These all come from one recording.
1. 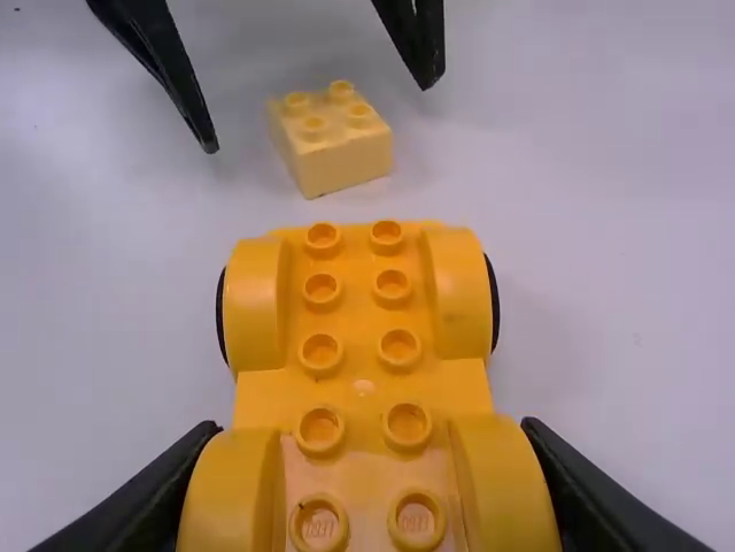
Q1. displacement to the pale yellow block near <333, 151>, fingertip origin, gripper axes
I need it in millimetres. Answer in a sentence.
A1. It's 12 millimetres to the left, 47 millimetres up and 78 millimetres forward.

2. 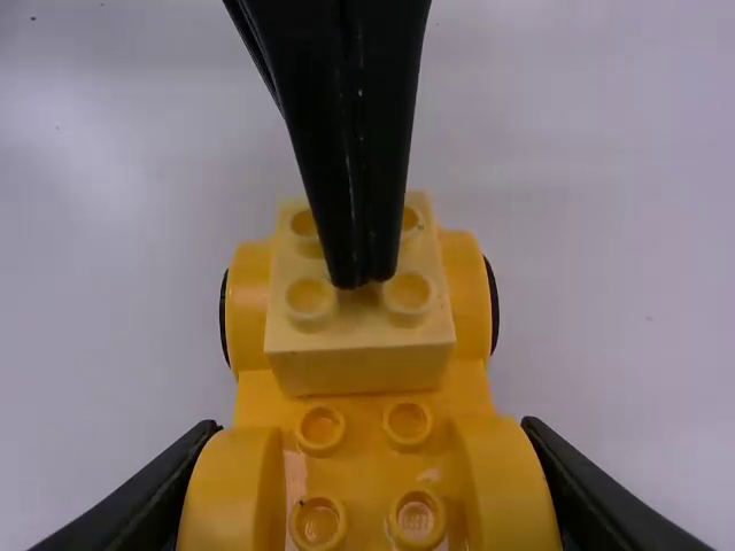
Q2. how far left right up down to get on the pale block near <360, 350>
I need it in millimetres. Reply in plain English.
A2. Needs 2 millimetres to the left and 29 millimetres up to point at the pale block near <360, 350>.

